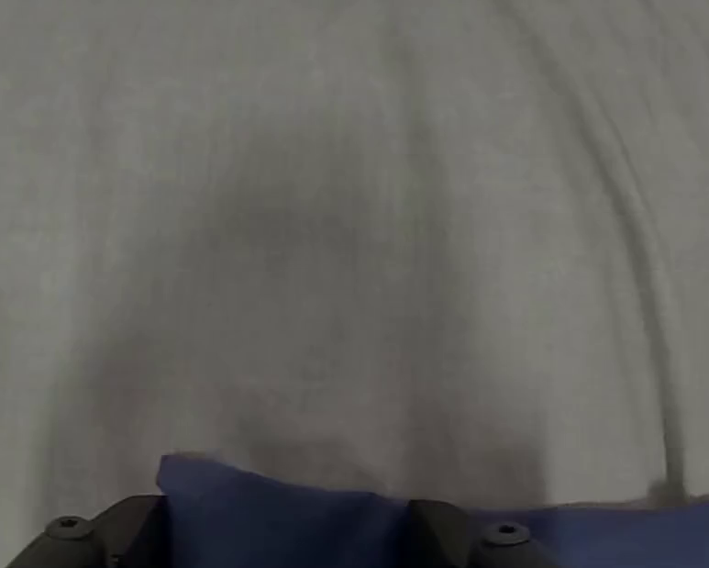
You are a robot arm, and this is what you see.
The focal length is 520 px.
Compute the depth of the point at [480, 245] in camera coordinates. -> 13.7 cm
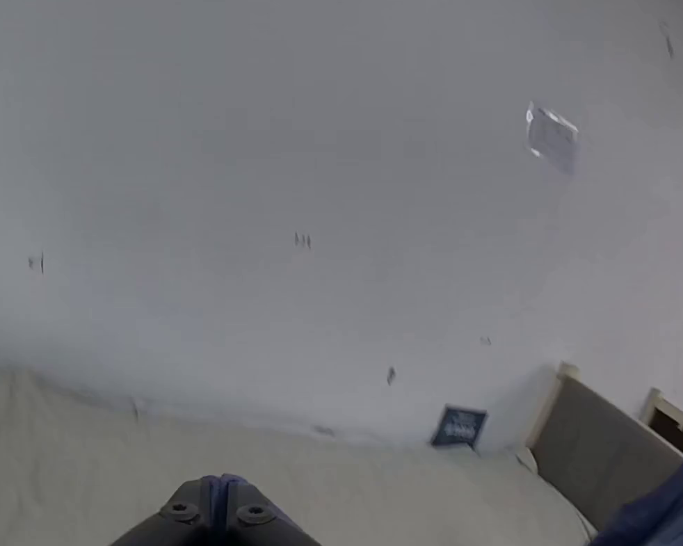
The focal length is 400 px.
Compute the depth of the point at [451, 369] in camera coordinates. -> 113.8 cm
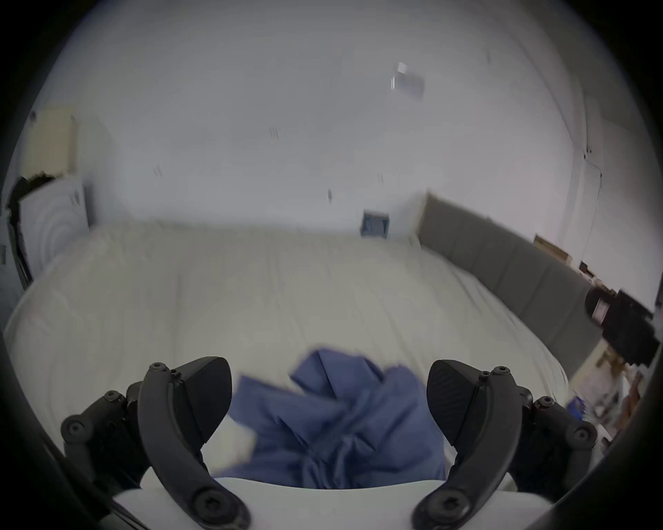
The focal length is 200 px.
Compute the depth of the point at [244, 172] in camera coordinates. -> 86.8 cm
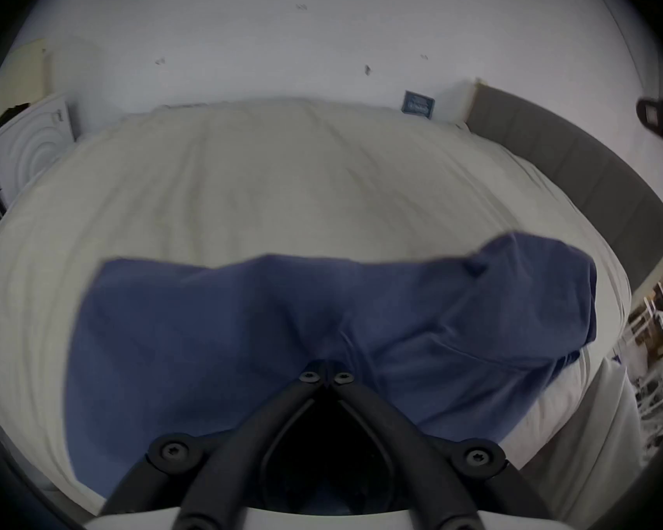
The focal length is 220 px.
Compute the depth of the point at [438, 309] in camera coordinates. -> 15.4 cm
